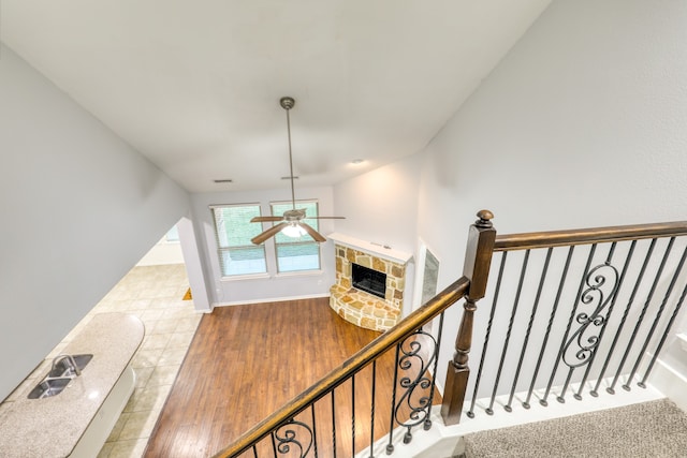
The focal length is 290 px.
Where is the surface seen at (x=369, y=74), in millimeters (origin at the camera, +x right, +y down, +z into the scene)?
(213, -1252, 2350)

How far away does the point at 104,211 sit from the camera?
250cm

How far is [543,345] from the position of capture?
52.0 inches

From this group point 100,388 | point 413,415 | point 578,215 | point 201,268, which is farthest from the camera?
point 201,268

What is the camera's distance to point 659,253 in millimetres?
1464

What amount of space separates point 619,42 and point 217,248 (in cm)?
600

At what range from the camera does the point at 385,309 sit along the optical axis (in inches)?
213

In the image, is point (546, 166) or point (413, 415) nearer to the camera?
point (413, 415)

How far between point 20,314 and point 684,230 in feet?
10.9

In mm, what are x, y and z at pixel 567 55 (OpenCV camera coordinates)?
(1427, -1109, 1850)

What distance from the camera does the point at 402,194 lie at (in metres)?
4.70

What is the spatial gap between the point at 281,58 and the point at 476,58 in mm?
1560

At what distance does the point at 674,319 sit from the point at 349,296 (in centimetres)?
477

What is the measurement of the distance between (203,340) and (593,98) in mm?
5923

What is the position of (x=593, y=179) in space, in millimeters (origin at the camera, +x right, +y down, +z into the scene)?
(1478, -292, 1718)

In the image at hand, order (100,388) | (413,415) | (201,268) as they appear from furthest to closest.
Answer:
(201,268) → (100,388) → (413,415)

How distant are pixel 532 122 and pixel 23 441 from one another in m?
4.96

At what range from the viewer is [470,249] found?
3.59 feet

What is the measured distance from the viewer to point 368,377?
4.35m

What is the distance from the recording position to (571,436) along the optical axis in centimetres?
132

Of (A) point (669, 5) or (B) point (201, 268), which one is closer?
(A) point (669, 5)

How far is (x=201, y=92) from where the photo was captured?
90.7 inches

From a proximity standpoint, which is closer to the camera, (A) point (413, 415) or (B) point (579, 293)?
(B) point (579, 293)
